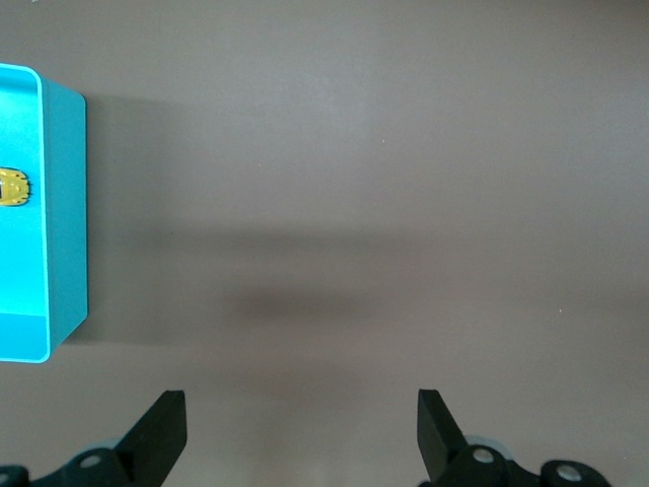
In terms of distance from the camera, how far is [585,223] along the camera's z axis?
56.7 cm

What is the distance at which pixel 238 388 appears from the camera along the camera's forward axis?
0.591 metres

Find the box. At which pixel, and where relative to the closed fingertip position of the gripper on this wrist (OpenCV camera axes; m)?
[64,213], offset (-0.296, -0.102, 0.289)

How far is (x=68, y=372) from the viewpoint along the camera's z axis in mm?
568

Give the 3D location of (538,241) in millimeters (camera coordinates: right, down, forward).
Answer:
(307, -9, 569)

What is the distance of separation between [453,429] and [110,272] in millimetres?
539

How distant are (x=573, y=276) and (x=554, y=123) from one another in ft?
0.747

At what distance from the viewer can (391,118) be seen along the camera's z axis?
514mm

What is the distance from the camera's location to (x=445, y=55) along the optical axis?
0.501 m

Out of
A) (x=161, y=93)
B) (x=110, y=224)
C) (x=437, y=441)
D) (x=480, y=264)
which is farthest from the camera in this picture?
(x=480, y=264)

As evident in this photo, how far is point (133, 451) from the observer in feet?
0.373

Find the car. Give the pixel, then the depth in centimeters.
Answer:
(12, 187), 49.1 centimeters

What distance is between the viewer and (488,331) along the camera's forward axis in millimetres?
597

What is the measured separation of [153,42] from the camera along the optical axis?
0.475 meters

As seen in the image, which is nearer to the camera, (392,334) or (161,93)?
(161,93)

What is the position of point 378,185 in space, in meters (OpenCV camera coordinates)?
(0.069, -0.085, 0.534)

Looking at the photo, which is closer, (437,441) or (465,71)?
(437,441)

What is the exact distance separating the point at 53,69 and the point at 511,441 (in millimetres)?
855

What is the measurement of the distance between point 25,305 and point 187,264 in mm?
235
